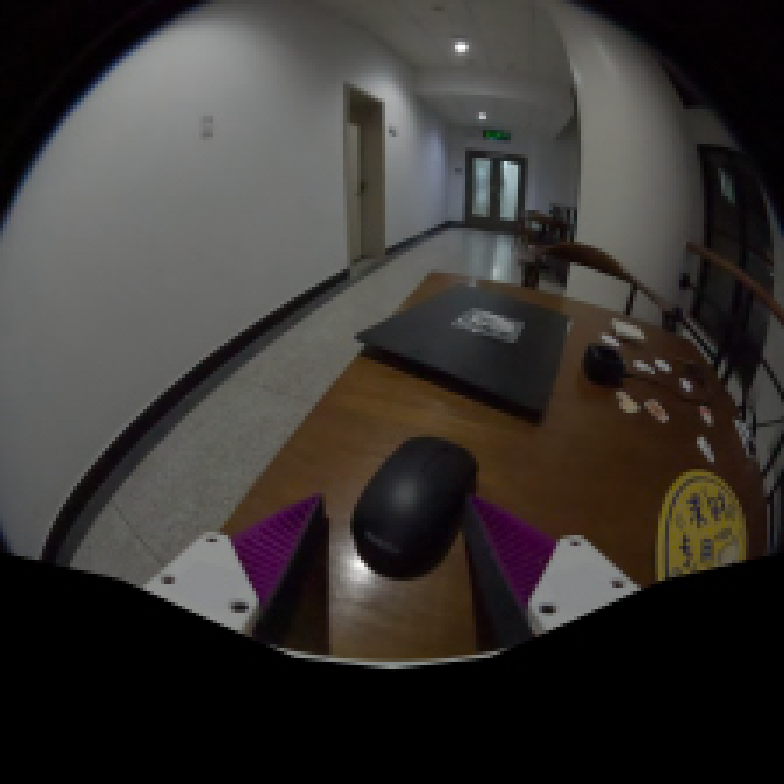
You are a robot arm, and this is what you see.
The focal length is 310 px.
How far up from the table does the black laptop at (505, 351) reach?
It's 0.019 m tall.
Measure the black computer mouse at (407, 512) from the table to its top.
Its top is 0.062 m up.
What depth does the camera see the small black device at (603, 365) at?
The camera is 0.306 m from the small black device at (603, 365).
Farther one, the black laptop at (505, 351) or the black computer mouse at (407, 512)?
The black laptop sits farther back.
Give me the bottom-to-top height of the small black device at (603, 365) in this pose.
It stands 0.031 m high.
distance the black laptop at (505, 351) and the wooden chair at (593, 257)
approx 1.094 m
